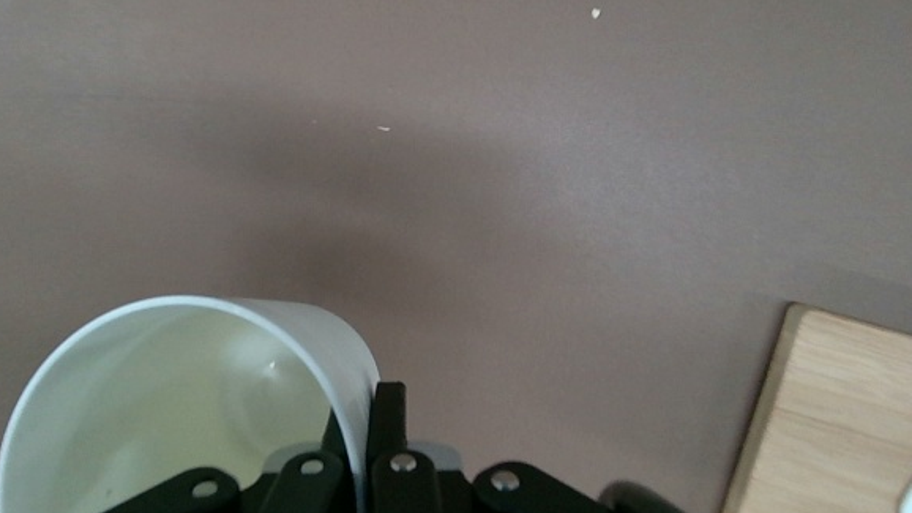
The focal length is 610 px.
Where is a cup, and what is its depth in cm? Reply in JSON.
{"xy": [171, 385], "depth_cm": 16.9}
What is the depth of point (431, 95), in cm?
33.0
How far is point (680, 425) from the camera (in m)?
0.320
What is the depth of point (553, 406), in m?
0.328
